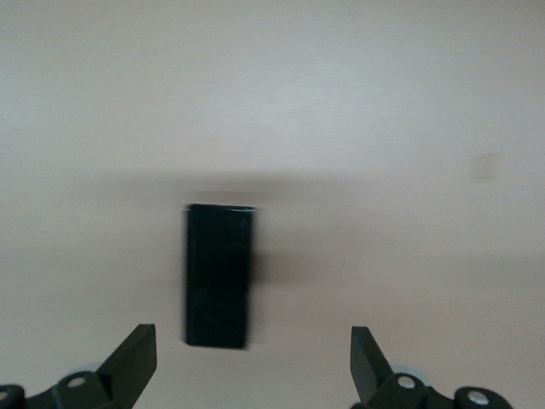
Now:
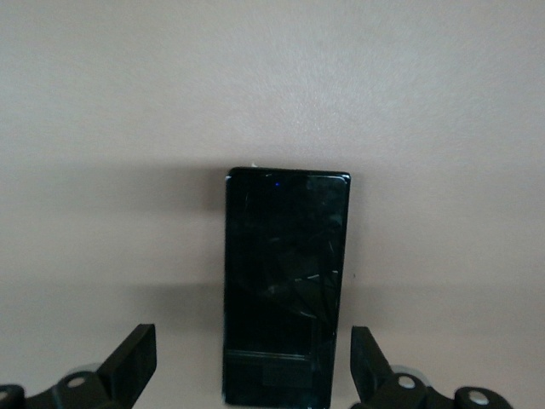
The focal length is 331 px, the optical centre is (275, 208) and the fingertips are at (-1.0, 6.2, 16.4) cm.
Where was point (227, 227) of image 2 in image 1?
[188, 243]
